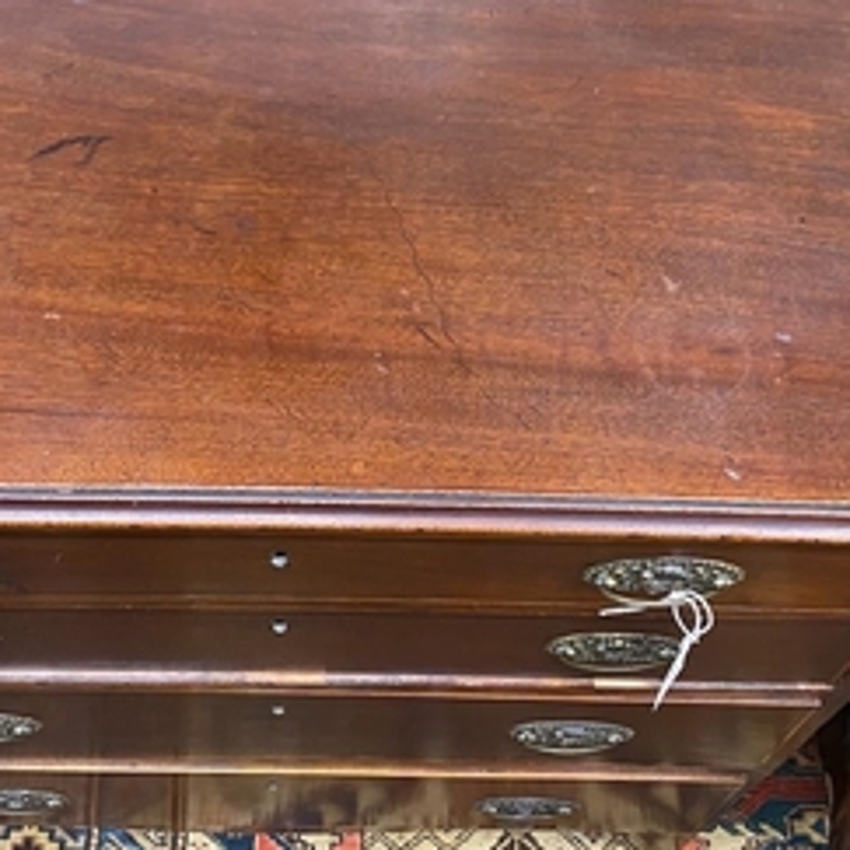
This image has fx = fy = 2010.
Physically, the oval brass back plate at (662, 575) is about 92 mm in length.
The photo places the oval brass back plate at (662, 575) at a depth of 1196 mm.
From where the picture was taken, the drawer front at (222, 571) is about 1211 mm away.
